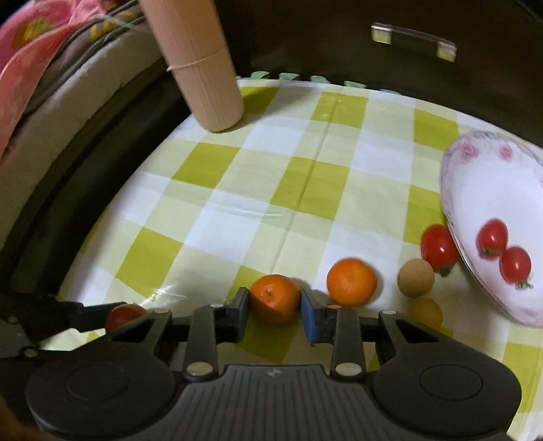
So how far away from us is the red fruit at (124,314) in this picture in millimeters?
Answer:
About 143 mm.
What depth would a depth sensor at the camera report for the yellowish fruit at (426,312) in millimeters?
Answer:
About 134 mm.
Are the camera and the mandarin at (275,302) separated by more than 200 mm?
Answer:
No.
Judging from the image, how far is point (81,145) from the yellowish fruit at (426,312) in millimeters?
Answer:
About 350 mm.
